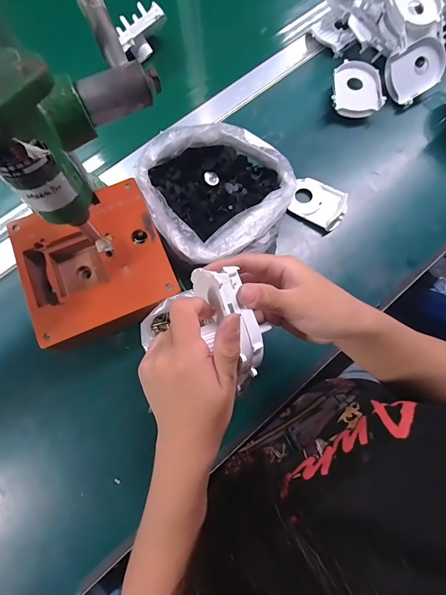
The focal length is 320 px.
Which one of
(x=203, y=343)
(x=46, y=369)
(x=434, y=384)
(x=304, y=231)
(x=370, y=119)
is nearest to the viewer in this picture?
(x=203, y=343)

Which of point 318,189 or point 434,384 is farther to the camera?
point 318,189

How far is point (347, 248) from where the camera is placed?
1.382 feet

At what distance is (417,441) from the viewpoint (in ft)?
0.718

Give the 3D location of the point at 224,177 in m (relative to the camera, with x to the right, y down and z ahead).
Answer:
(0.001, -0.164, 0.435)

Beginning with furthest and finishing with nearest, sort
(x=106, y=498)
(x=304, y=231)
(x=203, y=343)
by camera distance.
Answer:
(x=304, y=231), (x=106, y=498), (x=203, y=343)

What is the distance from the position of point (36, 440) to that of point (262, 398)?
0.861ft

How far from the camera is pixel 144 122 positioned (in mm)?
1008

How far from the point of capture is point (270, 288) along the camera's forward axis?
0.773 ft

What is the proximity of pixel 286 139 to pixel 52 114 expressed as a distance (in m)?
0.351

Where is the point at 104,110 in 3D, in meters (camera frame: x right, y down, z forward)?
(-0.078, -0.123, 0.210)

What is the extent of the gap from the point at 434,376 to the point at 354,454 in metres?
0.127

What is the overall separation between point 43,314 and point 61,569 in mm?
262

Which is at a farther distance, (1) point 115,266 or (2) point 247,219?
(2) point 247,219

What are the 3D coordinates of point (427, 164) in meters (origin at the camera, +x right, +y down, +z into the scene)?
(0.291, -0.190, 0.456)

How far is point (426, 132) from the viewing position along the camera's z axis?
475 millimetres

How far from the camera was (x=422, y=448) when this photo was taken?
21.4cm

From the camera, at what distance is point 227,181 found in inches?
17.20

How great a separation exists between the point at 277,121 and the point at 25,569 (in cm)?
62.4

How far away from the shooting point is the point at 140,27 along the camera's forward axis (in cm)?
45.9

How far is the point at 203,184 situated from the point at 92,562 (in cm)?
45.0

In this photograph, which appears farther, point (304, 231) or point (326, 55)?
point (326, 55)

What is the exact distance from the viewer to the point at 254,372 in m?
0.240
